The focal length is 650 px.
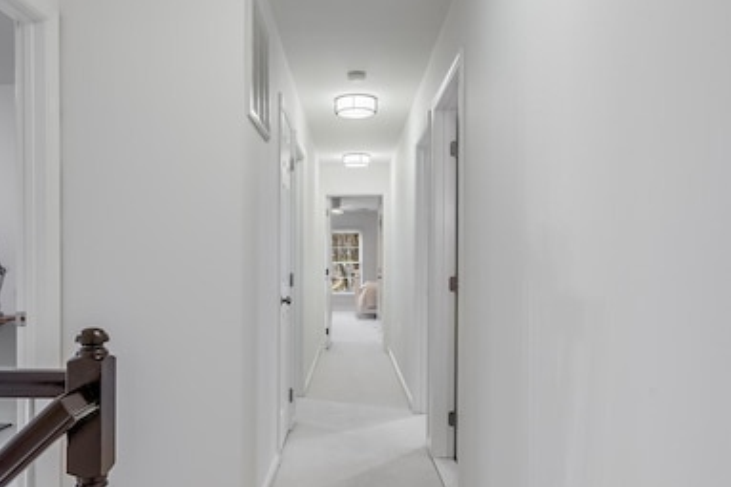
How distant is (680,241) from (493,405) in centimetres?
140

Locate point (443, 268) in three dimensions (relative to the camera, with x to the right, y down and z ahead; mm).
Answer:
(467, 156, 4026)

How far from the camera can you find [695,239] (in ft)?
3.37

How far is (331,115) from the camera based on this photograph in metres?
5.85

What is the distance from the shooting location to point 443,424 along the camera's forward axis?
398 cm

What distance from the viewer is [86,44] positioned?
2570 millimetres

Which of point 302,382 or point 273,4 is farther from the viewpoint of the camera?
point 302,382

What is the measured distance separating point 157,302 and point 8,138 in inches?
119

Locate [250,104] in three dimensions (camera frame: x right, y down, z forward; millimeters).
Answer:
(-489, -586, 2755)

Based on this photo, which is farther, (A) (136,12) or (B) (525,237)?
(A) (136,12)

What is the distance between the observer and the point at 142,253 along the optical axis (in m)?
2.55

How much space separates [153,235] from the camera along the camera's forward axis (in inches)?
100

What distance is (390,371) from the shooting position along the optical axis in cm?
702

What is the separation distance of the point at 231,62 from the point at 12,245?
307 centimetres

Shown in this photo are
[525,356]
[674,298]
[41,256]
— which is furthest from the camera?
[41,256]

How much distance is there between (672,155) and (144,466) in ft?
7.32

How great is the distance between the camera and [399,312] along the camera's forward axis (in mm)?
6535

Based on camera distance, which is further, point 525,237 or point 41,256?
point 41,256

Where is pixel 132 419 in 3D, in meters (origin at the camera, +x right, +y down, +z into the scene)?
(-0.94, 0.71, 2.52)

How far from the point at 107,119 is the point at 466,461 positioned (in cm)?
208

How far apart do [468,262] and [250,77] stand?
1.22 m

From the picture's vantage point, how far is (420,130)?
15.6ft

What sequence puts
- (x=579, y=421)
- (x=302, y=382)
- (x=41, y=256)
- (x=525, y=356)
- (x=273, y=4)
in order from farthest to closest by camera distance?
(x=302, y=382) > (x=273, y=4) > (x=41, y=256) > (x=525, y=356) > (x=579, y=421)
